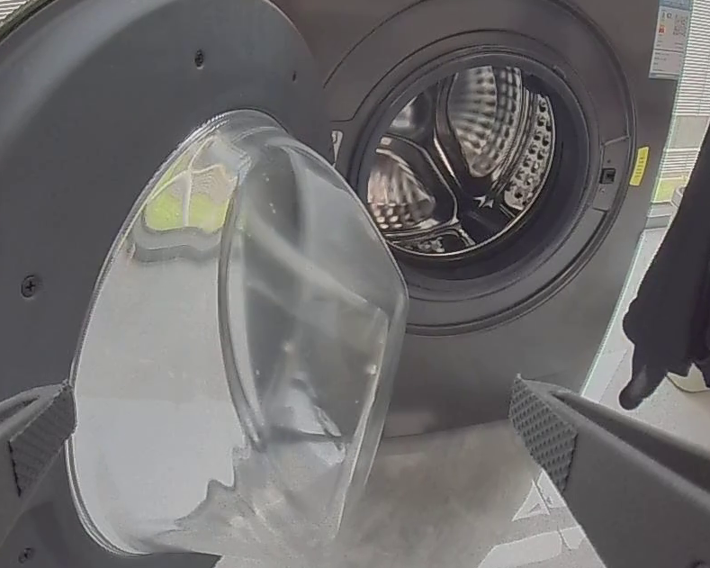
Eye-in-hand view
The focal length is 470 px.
**Question:** Give me the range from the camera to the spot at [463, 532].
**Answer:** Close to 68.3 cm.

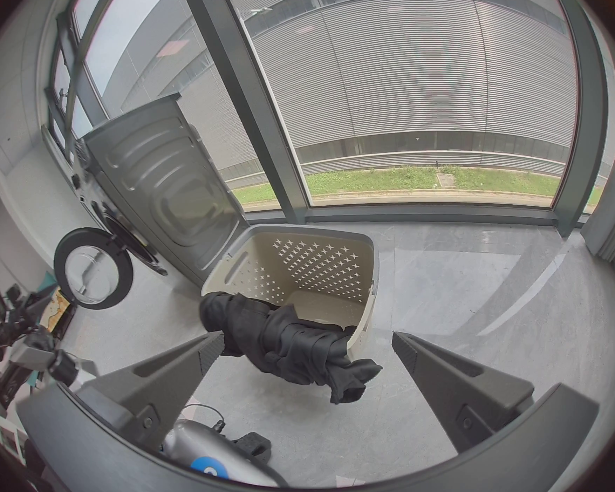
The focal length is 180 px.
**Question:** Give me the range from the camera to the spot at [170, 209].
**Answer:** Close to 50.1 cm.

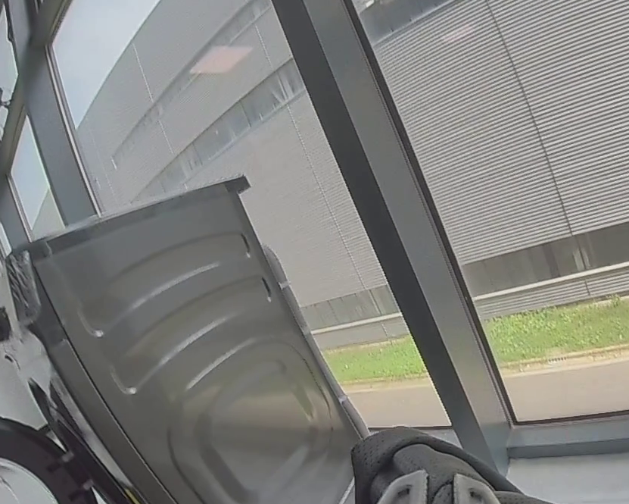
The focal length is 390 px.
**Question:** Give me the range from the camera to the spot at [473, 275].
**Answer:** Close to 78.9 cm.

